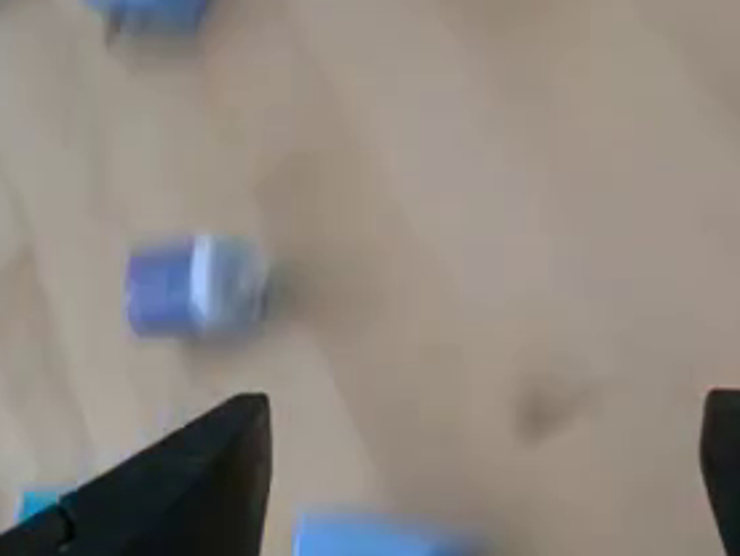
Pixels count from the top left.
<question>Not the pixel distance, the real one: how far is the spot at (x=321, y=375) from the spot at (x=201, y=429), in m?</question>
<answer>0.183 metres</answer>
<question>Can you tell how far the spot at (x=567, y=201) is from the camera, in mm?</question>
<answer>253 millimetres</answer>
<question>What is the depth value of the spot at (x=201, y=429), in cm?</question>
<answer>9.4 centimetres</answer>
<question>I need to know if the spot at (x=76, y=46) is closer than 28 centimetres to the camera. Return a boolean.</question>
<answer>False</answer>
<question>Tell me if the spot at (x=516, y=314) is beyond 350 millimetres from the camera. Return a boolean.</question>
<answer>False</answer>
